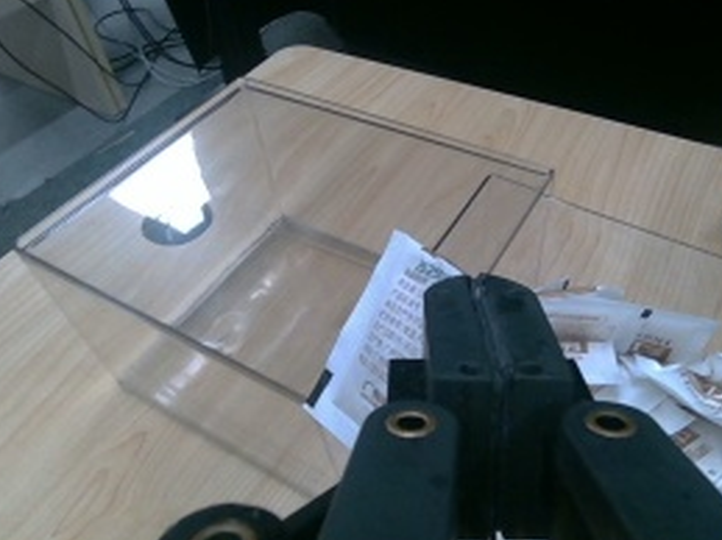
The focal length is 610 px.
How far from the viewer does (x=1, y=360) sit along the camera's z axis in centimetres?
36.9

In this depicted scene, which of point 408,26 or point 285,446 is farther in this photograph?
point 408,26

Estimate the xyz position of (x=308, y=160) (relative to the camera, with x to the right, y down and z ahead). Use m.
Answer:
(-0.030, -0.065, 0.365)

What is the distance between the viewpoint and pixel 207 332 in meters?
0.37

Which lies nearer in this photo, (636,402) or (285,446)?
(636,402)

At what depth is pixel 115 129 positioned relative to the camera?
156.4cm

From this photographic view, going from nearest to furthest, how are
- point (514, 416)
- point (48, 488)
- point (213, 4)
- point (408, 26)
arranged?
point (514, 416)
point (48, 488)
point (408, 26)
point (213, 4)

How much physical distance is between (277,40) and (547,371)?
5.099 feet

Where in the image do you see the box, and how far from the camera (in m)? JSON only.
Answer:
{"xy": [171, 335], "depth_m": 0.231}

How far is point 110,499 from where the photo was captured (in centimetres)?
30.3

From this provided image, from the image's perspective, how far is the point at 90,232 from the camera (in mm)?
293

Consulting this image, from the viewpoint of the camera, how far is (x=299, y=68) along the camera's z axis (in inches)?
22.25

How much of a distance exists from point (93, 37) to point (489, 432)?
1651mm

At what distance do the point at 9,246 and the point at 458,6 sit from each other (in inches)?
40.01

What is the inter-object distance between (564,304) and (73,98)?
1.64 m

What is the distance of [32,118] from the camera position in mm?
1628

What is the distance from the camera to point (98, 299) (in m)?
0.25

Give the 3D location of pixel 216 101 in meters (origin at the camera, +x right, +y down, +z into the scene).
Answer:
(-0.076, -0.089, 0.329)
